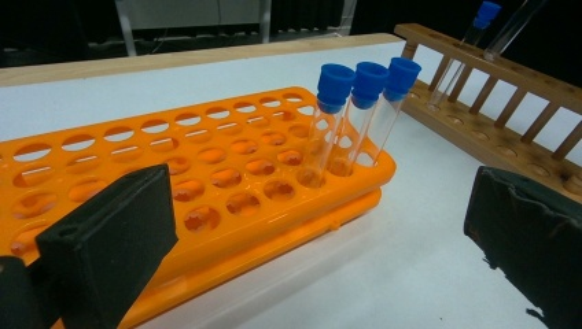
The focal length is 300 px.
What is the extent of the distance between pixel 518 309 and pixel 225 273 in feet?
0.592

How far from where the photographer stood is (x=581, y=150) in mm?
337

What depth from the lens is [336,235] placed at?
0.689ft

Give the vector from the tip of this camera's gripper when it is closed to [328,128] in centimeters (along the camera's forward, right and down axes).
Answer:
(3.7, 0.9, -2.6)

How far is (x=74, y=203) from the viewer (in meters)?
0.147

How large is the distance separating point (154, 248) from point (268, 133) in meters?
0.143

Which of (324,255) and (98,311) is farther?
(324,255)

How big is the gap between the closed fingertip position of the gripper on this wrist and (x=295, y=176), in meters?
0.068

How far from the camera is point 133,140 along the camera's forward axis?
18.8 centimetres

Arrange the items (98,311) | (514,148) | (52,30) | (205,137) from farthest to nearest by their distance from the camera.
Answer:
1. (52,30)
2. (514,148)
3. (205,137)
4. (98,311)

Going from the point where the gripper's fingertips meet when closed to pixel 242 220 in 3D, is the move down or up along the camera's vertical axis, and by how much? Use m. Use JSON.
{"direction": "down", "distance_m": 0.020}

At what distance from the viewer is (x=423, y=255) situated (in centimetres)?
20.5

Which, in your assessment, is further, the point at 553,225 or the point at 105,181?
the point at 105,181

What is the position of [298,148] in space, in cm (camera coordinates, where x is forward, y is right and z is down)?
(20.1, 0.5, -1.1)

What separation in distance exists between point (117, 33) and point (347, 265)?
217.6 centimetres

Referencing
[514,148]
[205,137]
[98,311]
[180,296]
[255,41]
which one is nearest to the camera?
[98,311]

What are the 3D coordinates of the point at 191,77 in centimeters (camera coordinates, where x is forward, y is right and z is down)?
(36.2, -12.1, -10.7)

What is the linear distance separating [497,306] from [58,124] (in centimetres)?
36.9

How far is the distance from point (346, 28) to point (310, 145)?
9.327ft

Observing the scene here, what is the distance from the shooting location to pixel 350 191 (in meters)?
0.183

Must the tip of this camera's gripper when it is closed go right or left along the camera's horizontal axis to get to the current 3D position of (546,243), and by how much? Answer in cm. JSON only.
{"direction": "right", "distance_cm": 4.4}

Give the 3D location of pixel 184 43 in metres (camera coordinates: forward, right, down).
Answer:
(1.954, -0.701, -0.805)

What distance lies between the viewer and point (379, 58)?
0.488 m

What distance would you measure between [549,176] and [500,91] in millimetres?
219

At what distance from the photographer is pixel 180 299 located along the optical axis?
5.90 inches

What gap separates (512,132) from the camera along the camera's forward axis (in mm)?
322
